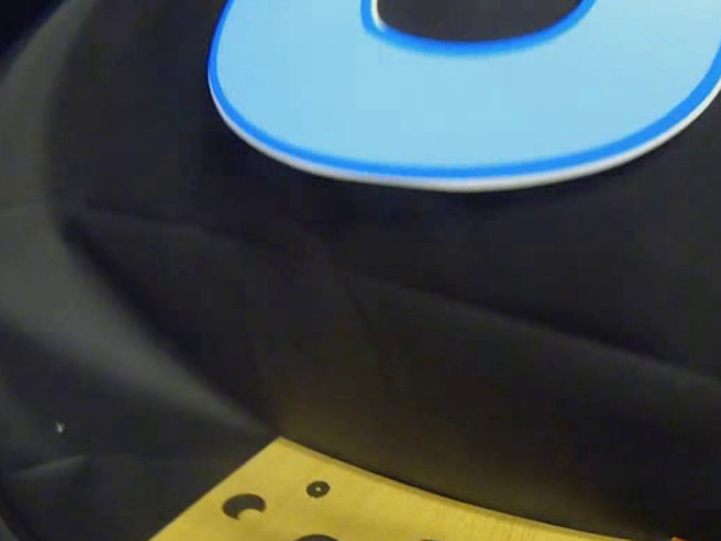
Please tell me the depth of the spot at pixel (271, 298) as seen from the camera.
Roughly 320 mm from the viewpoint.
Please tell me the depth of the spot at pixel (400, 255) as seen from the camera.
Roughly 242 mm from the viewpoint.
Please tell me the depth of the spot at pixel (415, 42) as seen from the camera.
Roughly 195 mm from the viewpoint.
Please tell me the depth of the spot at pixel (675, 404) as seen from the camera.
Roughly 185 mm from the viewpoint.
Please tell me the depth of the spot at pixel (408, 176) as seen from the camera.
Roughly 215 mm from the viewpoint.
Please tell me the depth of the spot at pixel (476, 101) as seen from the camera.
Roughly 187 mm from the viewpoint.
